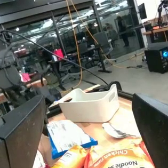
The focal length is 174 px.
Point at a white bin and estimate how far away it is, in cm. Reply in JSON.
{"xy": [87, 103], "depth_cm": 54.8}
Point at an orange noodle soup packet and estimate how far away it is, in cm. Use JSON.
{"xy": [103, 160], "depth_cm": 33.4}
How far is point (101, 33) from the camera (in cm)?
490.2
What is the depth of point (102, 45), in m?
4.889
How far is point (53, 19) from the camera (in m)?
4.512
